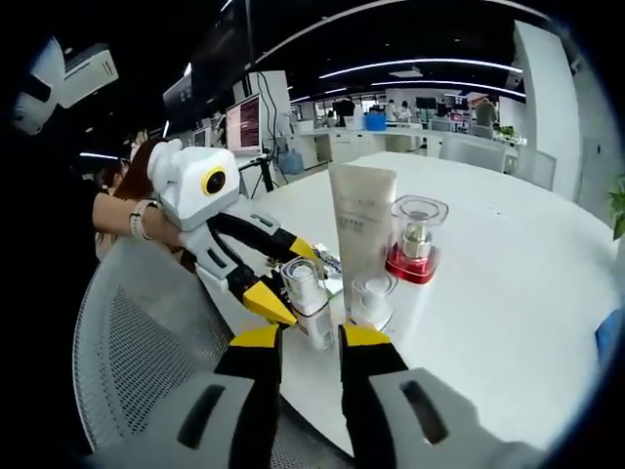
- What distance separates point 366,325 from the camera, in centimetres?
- 14 cm.
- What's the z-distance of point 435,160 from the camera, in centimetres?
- 87 cm.
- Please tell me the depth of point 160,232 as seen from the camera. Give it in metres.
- 0.19 m.
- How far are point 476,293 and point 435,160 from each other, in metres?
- 0.89 m.
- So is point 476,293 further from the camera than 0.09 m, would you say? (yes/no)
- Yes.
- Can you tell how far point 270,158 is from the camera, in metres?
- 0.72 m.
